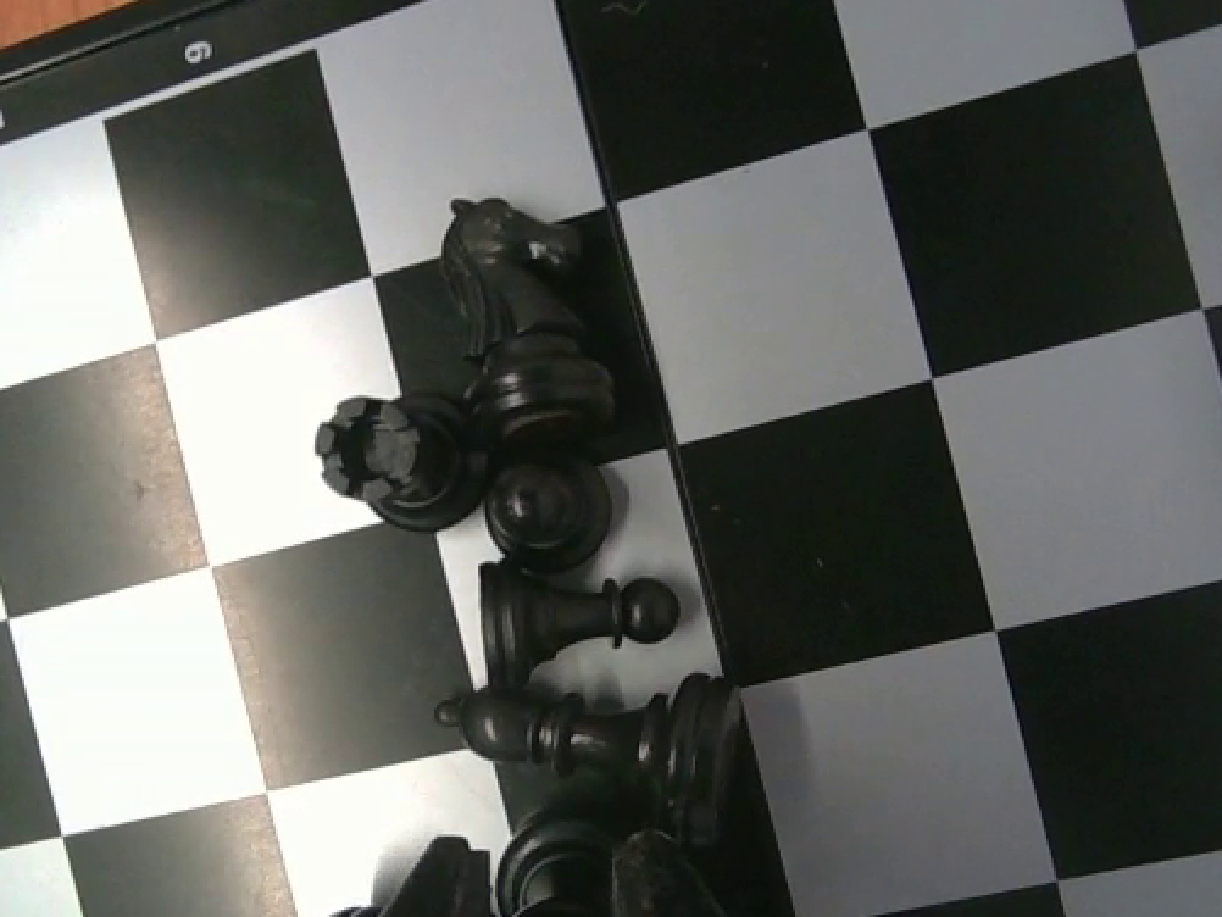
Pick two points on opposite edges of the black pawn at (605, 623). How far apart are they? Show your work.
True span ≈ 2.4 cm
Edge pixels: (481, 623), (676, 623)
Apparent span = 676 − 481 = 195 px
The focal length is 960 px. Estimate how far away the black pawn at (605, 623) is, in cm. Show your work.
Distance = focal length × true span / apparent span = 960 × 2.4 / 195 = 11.8 cm
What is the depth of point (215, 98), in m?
0.13
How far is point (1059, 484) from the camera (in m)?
0.11
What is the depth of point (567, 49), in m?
0.12
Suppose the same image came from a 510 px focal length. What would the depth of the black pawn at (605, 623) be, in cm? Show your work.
Distance = focal length × true span / apparent span = 510 × 2.4 / 195 = 6.3 cm
